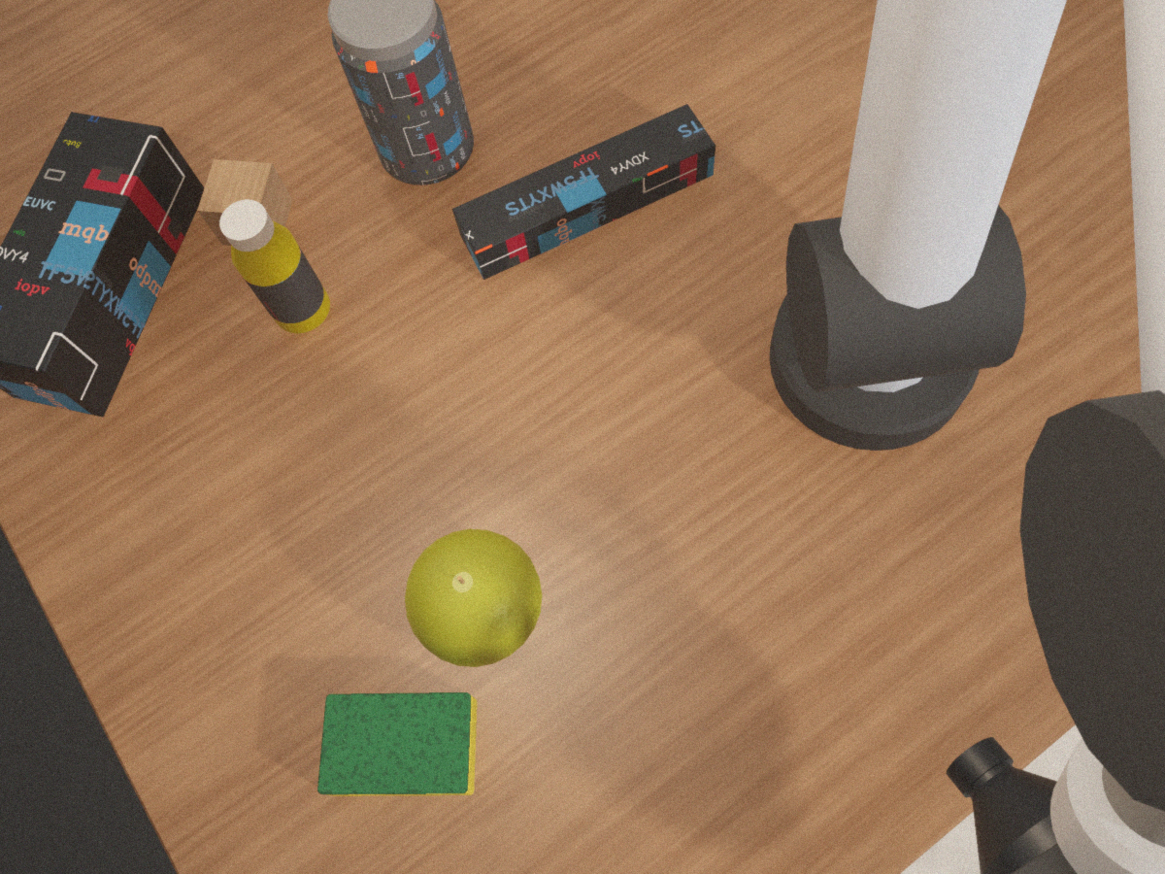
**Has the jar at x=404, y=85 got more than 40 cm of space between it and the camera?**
Yep.

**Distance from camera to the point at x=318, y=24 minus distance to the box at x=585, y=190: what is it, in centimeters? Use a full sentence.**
Relative to the box at x=585, y=190, the point at x=318, y=24 is further back by 12.4 cm.

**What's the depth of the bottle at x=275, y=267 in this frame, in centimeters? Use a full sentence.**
Relative to the camera, the bottle at x=275, y=267 sits at a depth of 64.9 cm.

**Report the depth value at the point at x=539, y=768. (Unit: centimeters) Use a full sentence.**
The distance between the lens and the point at x=539, y=768 is 60.0 cm.

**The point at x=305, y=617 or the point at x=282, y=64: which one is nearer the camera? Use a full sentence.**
From the camera's viewpoint, the closer of the point at x=305, y=617 and the point at x=282, y=64 is the point at x=305, y=617.

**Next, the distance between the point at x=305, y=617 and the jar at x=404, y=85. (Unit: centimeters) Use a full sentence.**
The distance separating the point at x=305, y=617 and the jar at x=404, y=85 is roughly 35.3 cm.

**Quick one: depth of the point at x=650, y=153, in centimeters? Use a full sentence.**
Measured from the camera, the point at x=650, y=153 is 71.7 cm away.

